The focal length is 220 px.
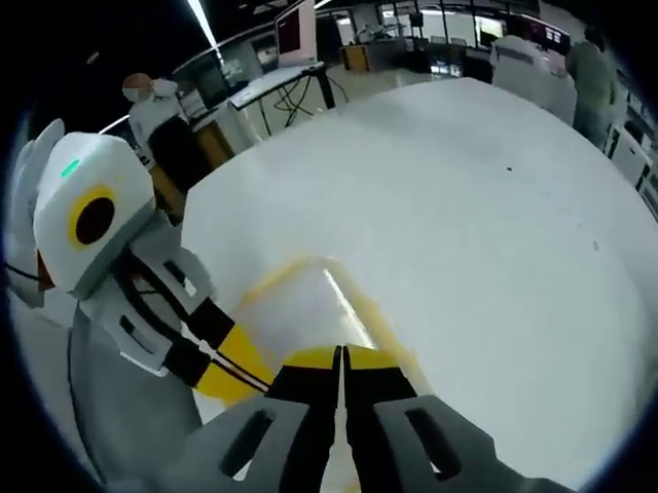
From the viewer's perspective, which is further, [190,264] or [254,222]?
[254,222]

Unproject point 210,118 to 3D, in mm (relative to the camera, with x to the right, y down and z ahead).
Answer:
(-1073, -1107, 1354)

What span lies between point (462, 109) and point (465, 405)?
0.634m

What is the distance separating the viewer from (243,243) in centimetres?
31.6

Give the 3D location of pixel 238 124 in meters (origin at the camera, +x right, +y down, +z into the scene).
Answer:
(-1.046, -1.316, 1.838)

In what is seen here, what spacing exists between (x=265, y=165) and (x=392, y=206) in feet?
1.012

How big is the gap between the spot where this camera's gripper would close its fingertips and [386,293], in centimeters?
10.2

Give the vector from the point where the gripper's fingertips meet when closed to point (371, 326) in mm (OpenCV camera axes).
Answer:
(22, 21, 78)

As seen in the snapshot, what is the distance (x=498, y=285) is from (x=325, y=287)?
0.197 m

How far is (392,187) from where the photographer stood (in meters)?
0.305

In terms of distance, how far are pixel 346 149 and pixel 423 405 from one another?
16.62 inches

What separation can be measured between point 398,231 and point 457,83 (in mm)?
813

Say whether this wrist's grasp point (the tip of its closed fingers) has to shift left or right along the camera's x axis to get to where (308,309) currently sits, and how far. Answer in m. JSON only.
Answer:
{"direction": "left", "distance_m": 0.043}

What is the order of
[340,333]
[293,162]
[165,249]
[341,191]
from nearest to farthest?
[165,249], [340,333], [341,191], [293,162]

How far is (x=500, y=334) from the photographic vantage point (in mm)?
161

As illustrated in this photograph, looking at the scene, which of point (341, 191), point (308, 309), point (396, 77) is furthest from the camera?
point (396, 77)

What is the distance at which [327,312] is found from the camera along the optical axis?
0.738 feet

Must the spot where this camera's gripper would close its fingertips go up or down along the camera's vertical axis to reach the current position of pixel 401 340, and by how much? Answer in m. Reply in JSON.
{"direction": "down", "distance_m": 0.032}

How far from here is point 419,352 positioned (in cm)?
17.9

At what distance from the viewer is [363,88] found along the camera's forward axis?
2867 mm

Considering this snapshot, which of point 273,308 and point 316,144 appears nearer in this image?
point 273,308

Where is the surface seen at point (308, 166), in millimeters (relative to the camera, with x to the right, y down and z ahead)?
(-54, -157, 388)

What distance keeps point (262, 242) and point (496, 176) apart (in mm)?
386

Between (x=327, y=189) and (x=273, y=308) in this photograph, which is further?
(x=327, y=189)

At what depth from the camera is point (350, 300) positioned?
0.227 meters

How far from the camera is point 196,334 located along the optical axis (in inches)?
4.03

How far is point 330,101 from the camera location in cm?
70.7
